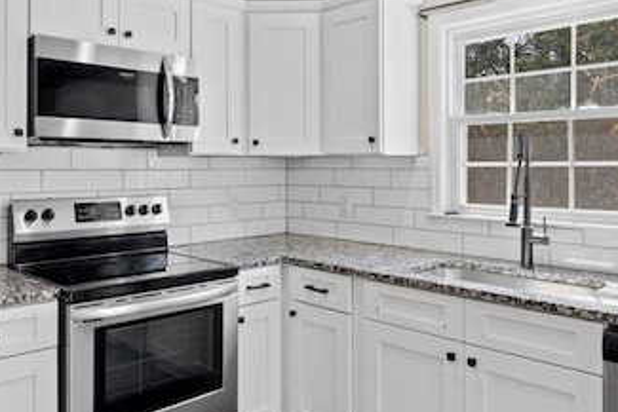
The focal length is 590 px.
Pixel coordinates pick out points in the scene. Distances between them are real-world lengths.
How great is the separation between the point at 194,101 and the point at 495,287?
1.55 m

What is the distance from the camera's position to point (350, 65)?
2.99 m

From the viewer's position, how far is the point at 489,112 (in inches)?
116

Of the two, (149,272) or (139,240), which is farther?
(139,240)

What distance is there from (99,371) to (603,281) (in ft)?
6.23

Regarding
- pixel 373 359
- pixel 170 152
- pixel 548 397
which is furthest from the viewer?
pixel 170 152

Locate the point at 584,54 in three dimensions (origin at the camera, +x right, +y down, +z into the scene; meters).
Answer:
(1.18, -0.66, 2.62)

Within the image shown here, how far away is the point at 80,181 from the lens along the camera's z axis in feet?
9.04

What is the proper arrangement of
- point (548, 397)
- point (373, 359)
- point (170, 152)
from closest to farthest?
point (548, 397) < point (373, 359) < point (170, 152)

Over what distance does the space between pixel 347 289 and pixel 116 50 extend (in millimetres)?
1438

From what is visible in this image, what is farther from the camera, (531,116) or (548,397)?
(531,116)

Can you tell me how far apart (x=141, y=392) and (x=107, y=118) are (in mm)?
1116

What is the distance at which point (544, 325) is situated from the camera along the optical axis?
2.01 metres

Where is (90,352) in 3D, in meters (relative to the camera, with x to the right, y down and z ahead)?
(-0.78, 0.52, 2.11)

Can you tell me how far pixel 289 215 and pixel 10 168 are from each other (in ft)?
5.66

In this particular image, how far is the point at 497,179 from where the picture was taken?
9.69 ft

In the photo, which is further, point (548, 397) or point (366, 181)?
point (366, 181)

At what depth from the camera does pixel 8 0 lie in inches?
86.4

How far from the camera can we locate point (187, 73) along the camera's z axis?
2.74 m

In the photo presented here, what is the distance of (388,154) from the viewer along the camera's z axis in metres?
2.93

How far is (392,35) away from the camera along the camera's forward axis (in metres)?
2.90

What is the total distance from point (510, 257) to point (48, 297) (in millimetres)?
1955

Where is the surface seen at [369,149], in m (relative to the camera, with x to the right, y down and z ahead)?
(0.29, -0.28, 2.92)
